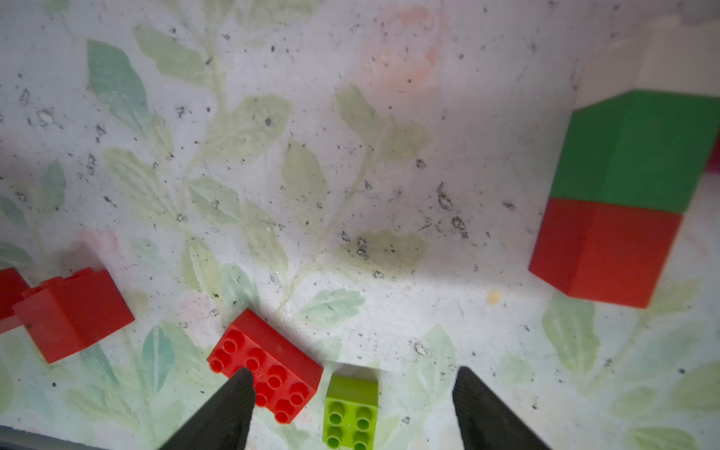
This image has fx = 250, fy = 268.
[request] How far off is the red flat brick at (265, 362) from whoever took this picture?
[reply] 5.9 in
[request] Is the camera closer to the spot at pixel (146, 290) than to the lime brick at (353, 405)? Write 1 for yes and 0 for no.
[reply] 0
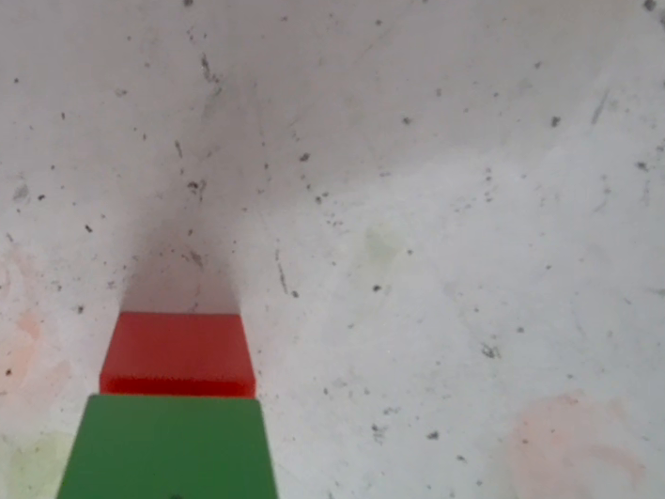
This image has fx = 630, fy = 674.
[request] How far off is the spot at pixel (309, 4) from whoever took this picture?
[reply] 5.9 in
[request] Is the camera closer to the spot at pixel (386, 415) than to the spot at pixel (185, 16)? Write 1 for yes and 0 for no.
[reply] 0
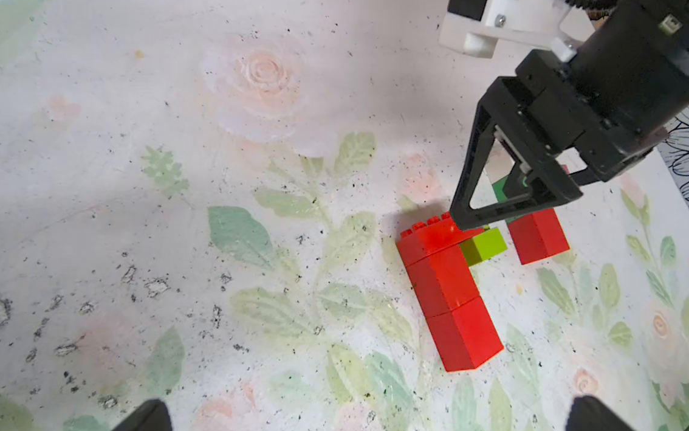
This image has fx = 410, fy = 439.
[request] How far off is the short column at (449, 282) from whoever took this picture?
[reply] 11.4 in
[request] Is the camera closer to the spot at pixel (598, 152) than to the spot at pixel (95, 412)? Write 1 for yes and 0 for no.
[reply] 1
